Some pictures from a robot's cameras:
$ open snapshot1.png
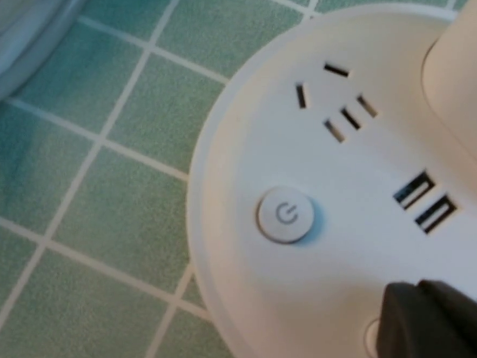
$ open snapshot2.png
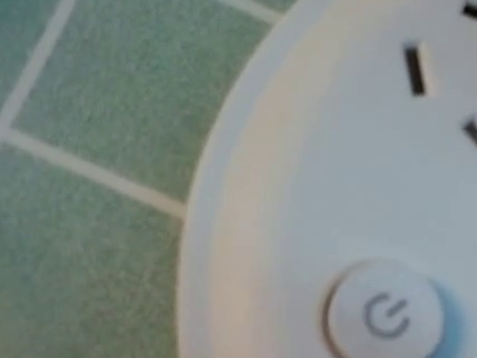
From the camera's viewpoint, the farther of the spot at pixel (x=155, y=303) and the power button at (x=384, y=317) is the spot at pixel (x=155, y=303).
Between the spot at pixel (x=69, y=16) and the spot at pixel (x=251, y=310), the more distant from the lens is the spot at pixel (x=69, y=16).
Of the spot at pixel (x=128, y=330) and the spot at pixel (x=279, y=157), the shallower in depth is the spot at pixel (x=279, y=157).
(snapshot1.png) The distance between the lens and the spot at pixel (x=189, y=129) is 0.169 metres.
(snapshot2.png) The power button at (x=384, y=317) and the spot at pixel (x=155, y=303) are 0.045 metres apart.
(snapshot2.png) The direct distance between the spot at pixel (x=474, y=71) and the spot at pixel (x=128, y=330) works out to 0.066 metres.
